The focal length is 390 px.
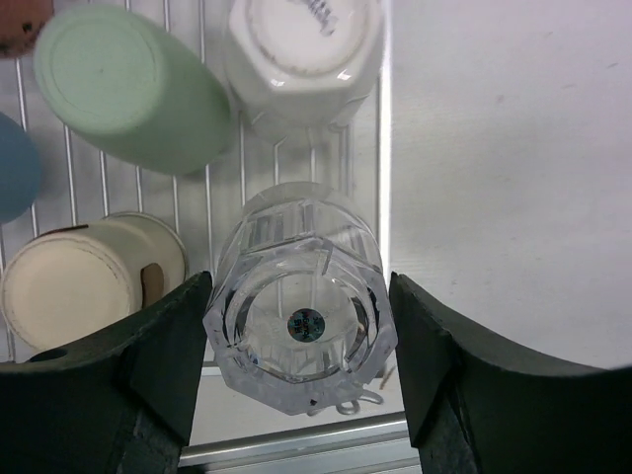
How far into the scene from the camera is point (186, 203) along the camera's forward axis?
0.311 m

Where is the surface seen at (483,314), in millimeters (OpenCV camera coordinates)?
(147, 68, 348)

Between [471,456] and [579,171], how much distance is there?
34.7 cm

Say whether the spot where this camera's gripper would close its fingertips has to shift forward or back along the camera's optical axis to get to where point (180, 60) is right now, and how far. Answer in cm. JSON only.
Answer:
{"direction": "forward", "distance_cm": 2.4}

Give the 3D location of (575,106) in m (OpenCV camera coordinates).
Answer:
(0.220, -0.117, 0.331)

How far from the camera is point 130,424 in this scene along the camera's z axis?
0.085 metres

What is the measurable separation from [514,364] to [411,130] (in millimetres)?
281

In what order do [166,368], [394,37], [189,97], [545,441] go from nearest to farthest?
1. [545,441]
2. [166,368]
3. [189,97]
4. [394,37]

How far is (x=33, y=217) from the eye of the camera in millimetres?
299

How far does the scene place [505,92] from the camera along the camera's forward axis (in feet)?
1.063

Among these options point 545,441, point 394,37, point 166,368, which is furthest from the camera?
point 394,37

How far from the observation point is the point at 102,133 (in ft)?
0.521

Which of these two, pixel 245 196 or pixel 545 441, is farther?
pixel 245 196

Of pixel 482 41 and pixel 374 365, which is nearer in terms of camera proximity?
pixel 374 365

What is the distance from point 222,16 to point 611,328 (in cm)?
44.2

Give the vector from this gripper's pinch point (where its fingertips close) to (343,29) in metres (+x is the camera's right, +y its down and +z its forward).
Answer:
(0.017, -0.109, 0.006)

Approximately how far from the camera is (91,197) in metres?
0.303

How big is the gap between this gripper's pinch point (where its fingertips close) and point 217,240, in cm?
18.8

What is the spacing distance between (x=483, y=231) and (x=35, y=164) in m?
0.344

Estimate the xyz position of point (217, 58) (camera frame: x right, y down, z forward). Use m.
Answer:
(-0.082, -0.142, 0.299)

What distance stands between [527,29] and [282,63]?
0.273m

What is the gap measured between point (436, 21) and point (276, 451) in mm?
394

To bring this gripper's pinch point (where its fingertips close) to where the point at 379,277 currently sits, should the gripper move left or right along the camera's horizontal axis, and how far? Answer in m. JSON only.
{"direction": "right", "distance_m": 0.028}

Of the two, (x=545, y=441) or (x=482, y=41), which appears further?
(x=482, y=41)

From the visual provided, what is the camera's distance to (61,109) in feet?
0.507

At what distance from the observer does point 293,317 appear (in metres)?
0.132

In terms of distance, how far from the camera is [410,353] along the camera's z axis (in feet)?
0.400
